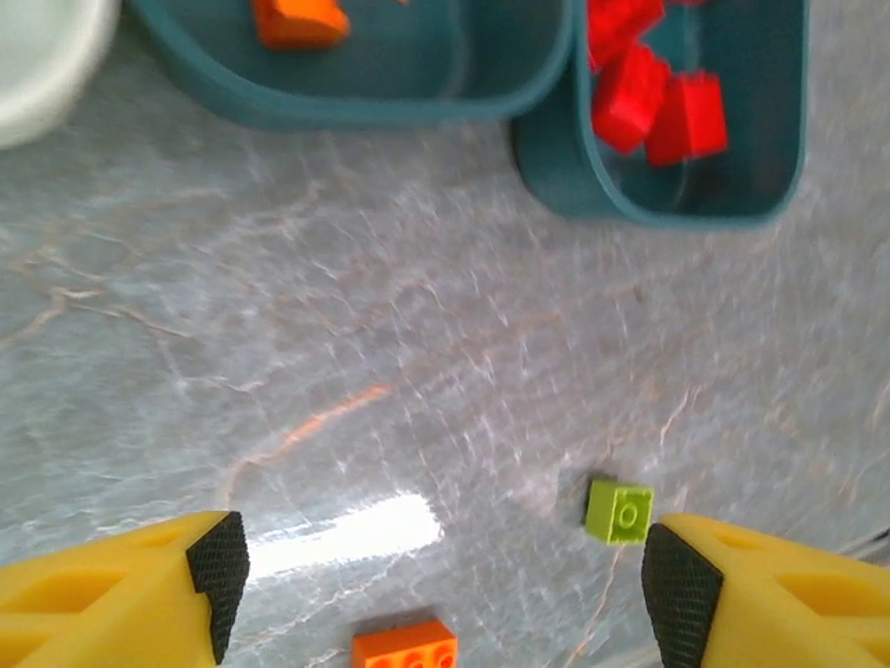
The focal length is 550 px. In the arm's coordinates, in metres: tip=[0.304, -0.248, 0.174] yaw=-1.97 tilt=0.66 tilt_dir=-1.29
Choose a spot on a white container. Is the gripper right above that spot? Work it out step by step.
White container: at (53, 41)
Going straight down, the gripper lands at: (253, 401)
Gap right in the picture ≈ -0.059 m
Gap up in the picture ≈ 0.110 m
Picture right, in the arm's axes = (cos(yaw), sin(yaw)) = (cos(-1.97), sin(-1.97)) = (-0.389, -0.921)
Picture up, in the arm's axes = (-sin(yaw), cos(yaw)) = (0.921, -0.389)
Move = gap right * picture right + gap up * picture up = -0.059 * (-0.389, -0.921) + 0.110 * (0.921, -0.389) = (0.124, 0.012) m
Goal = tip + move = (0.304, -0.248) + (0.124, 0.012) = (0.428, -0.236) m
Length of the move = sqrt(0.124^2 + 0.012^2) = 0.125 m
Lined up (within 0.02 m)? 0.125 >= 0.02, so no
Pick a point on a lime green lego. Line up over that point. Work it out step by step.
Lime green lego: at (619, 511)
Going straight down, the gripper lands at: (253, 401)
Gap right in the picture ≈ 0.196 m
Gap up in the picture ≈ -0.081 m
Picture right, in the arm's axes = (cos(yaw), sin(yaw)) = (cos(-1.97), sin(-1.97)) = (-0.389, -0.921)
Picture up, in the arm's axes = (-sin(yaw), cos(yaw)) = (0.921, -0.389)
Move = gap right * picture right + gap up * picture up = 0.196 * (-0.389, -0.921) + (-0.081) * (0.921, -0.389) = (-0.151, -0.149) m
Goal = tip + move = (0.304, -0.248) + (-0.151, -0.149) = (0.153, -0.397) m
Length of the move = sqrt((-0.151)^2 + (-0.149)^2) = 0.212 m
Lined up before the move (within 0.02 m)? 0.212 >= 0.02, so no
